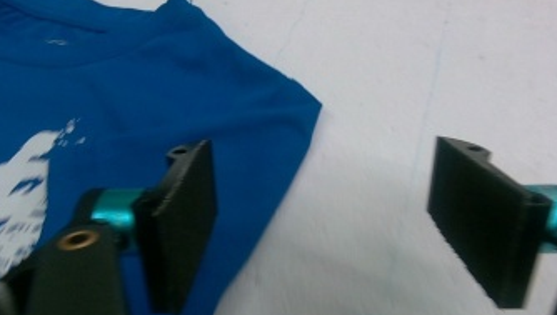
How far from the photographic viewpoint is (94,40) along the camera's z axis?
0.190 metres

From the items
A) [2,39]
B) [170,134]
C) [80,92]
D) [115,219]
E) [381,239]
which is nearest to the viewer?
[115,219]

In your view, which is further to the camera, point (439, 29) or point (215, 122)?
point (439, 29)

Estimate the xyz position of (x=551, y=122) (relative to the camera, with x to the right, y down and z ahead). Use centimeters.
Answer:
(11.0, -1.4, 14.3)

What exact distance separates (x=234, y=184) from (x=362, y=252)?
0.171 ft

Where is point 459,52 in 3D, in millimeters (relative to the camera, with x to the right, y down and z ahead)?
(85, -49, 168)

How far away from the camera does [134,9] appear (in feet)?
0.664

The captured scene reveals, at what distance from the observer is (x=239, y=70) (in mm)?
164

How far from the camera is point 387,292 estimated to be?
4.53 inches

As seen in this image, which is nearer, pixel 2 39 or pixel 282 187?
pixel 282 187

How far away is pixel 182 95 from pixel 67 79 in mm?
62

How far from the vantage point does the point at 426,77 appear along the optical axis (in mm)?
162

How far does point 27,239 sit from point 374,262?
126mm

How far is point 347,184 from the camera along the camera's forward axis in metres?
0.137

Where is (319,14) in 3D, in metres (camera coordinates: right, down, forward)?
(0.022, -0.075, 0.192)

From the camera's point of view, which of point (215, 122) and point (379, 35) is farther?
point (379, 35)

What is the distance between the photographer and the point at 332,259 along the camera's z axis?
12.3 cm

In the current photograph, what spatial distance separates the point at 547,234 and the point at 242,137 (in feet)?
0.343

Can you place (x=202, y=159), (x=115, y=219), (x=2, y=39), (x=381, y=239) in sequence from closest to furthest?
(x=115, y=219), (x=202, y=159), (x=381, y=239), (x=2, y=39)

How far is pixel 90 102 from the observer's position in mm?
168

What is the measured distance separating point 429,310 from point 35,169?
159mm

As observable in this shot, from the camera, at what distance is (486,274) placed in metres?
0.077

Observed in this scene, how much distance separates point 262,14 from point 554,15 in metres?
0.146
